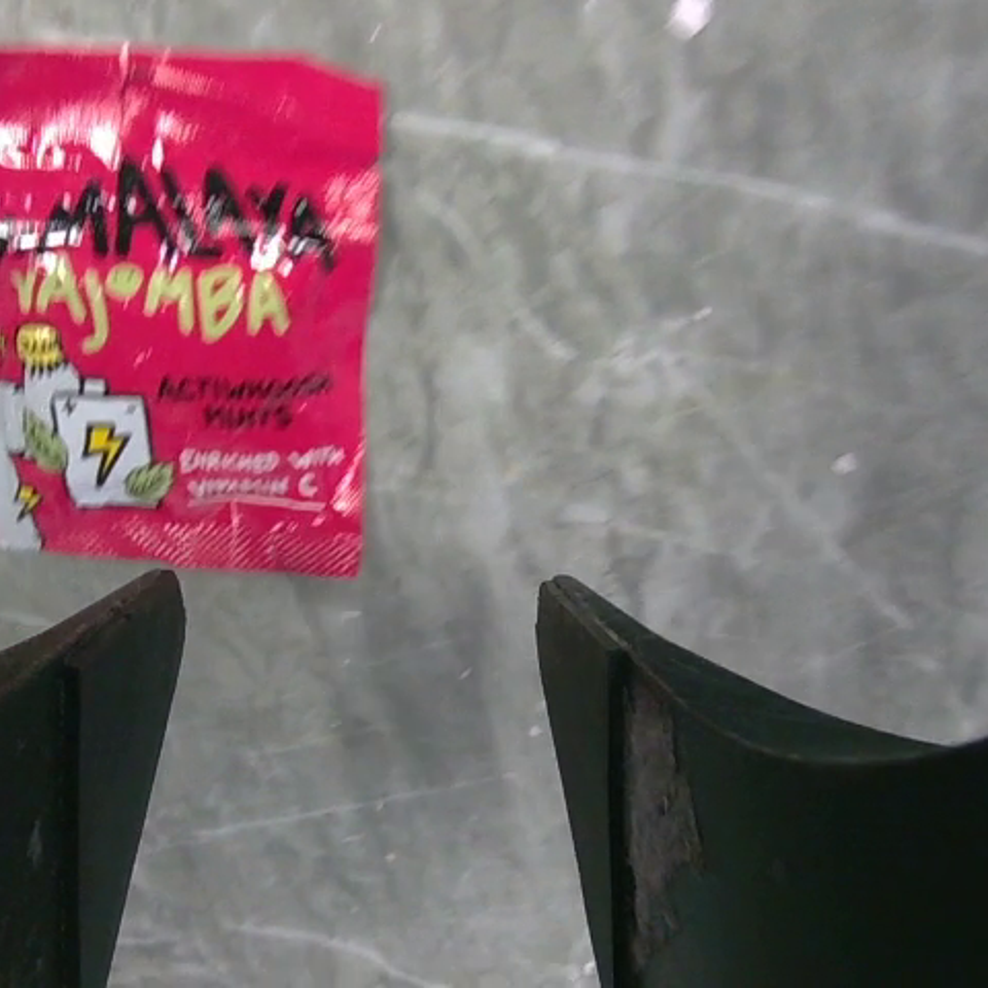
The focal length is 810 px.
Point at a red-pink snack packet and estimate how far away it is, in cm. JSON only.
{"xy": [153, 221], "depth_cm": 15.6}
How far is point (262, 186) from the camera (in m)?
0.155
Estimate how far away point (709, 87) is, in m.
0.150
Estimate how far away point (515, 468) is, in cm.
17.9
